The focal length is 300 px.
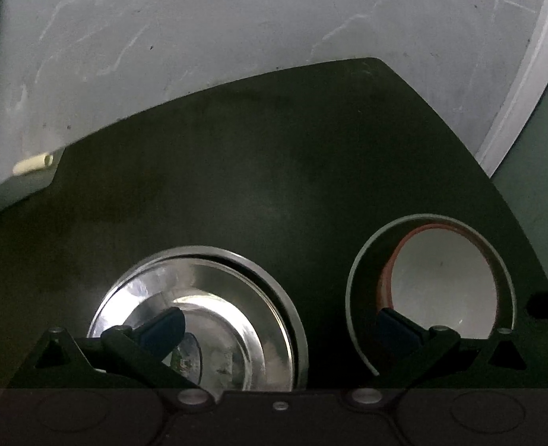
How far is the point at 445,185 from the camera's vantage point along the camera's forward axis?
0.267m

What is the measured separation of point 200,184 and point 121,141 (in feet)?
0.503

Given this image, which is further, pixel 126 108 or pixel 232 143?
pixel 126 108

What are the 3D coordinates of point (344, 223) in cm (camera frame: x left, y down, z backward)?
(-6.2, 0.0, -25.9)

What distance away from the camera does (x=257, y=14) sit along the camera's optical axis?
1.016ft

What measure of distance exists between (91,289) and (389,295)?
10.55 inches

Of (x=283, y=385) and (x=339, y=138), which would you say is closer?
(x=283, y=385)

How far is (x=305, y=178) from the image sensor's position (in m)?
0.288

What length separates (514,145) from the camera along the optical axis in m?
0.588

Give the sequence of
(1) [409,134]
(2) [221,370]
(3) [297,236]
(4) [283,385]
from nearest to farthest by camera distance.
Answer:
(4) [283,385]
(2) [221,370]
(3) [297,236]
(1) [409,134]

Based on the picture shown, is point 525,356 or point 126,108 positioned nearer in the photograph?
point 525,356

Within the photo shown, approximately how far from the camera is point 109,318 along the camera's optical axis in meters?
0.202

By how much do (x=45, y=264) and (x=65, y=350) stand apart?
28.6 centimetres

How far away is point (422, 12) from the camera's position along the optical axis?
0.336 metres

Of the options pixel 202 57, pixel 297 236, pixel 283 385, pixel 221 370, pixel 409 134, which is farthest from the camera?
pixel 202 57

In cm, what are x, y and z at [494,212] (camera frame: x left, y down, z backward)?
(-22.7, -1.3, -24.5)

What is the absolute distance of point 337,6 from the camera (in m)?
0.319

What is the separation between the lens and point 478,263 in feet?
0.540

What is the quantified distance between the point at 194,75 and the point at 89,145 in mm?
178

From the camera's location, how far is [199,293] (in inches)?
8.58

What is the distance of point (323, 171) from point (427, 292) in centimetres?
16.3

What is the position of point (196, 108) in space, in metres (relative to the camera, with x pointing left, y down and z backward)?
(0.101, -0.150, -0.359)

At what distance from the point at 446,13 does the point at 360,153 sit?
0.339 metres
